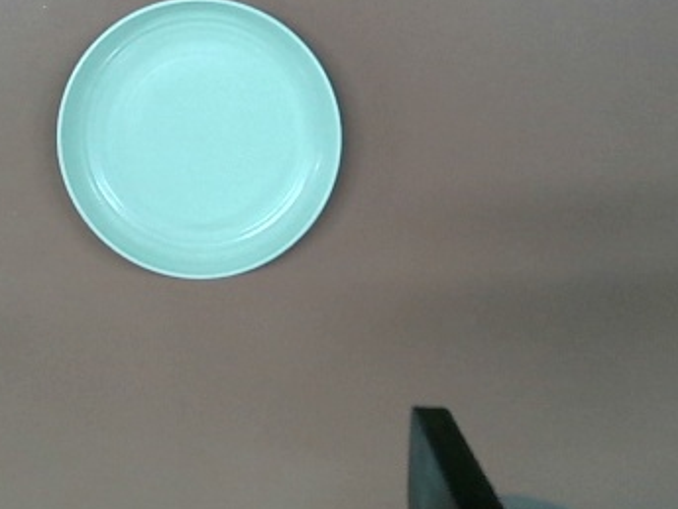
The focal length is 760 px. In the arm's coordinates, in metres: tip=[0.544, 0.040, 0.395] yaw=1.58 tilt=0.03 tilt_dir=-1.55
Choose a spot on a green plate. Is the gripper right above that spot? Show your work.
Green plate: at (201, 128)
Where the gripper would land: (238, 165)
Gap right in the image ≈ -0.026 m
Gap up in the image ≈ 0.027 m
Image right, in the arm's axes = (cos(yaw), sin(yaw)) = (cos(1.58), sin(1.58)) = (-0.009, 1.000)
Image up, in the arm's axes = (-sin(yaw), cos(yaw)) = (-1.000, -0.009)
Move = gap right * image right + gap up * image up = -0.026 * (-0.009, 1.000) + 0.027 * (-1.000, -0.009) = (-0.027, -0.026) m
New position = tip + move = (0.544, 0.040) + (-0.027, -0.026) = (0.517, 0.014) m
Length of the move = sqrt((-0.027)^2 + (-0.026)^2) = 0.037 m
Lined up (within 0.02 m)? 0.037 >= 0.02, so no
